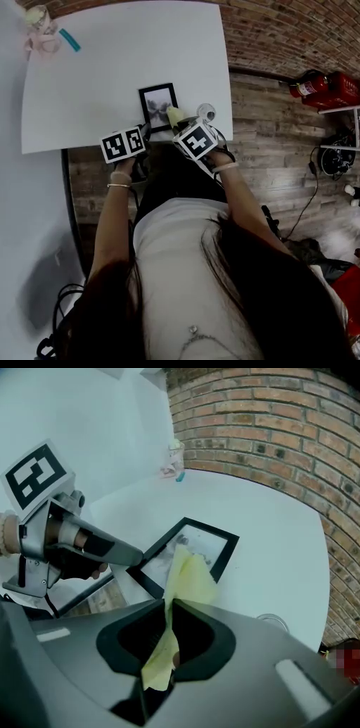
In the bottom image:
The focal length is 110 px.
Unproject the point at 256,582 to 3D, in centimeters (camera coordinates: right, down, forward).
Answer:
(10.6, 4.8, 13.2)

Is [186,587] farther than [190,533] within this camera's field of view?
No

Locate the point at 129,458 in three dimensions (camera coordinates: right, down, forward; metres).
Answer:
(-0.267, -0.496, 0.460)

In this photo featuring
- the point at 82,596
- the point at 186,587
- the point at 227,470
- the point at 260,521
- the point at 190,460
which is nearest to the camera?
the point at 186,587

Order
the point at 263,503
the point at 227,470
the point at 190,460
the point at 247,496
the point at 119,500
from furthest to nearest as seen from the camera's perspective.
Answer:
the point at 190,460
the point at 227,470
the point at 119,500
the point at 247,496
the point at 263,503

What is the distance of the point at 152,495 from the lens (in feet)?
1.128

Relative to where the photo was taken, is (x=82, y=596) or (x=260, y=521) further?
(x=82, y=596)

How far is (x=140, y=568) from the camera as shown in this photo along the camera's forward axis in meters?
0.152

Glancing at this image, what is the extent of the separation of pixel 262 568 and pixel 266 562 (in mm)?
16

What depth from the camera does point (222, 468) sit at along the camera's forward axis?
1.510ft

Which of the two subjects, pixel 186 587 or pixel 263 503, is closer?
pixel 186 587

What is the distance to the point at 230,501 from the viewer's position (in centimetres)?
27.4

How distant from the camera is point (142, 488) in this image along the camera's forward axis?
0.416m

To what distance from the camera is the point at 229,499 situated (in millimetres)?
283

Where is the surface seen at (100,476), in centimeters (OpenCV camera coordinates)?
(-40.8, -37.8, 41.6)

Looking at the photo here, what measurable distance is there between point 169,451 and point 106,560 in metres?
0.648

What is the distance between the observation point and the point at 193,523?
0.206 meters

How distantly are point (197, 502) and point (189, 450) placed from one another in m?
0.505

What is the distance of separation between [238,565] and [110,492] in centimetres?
65.1

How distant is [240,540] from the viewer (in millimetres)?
182

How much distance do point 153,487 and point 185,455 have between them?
37.2 cm

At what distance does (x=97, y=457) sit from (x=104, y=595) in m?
1.114

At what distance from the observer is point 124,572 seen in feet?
0.509
